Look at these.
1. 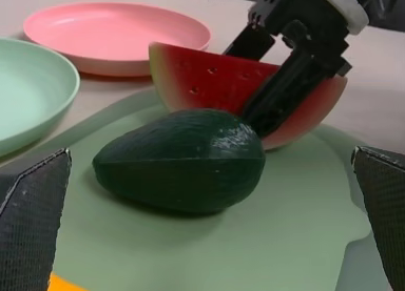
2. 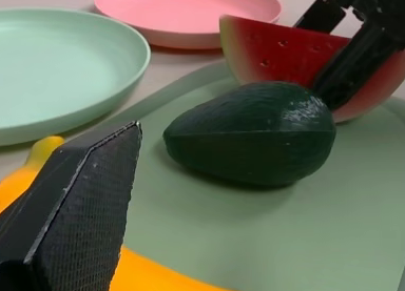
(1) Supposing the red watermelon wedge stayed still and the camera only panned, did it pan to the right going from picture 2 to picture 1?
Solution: yes
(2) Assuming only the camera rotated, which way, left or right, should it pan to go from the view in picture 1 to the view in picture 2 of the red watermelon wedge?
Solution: left
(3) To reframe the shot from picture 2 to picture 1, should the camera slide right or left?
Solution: right
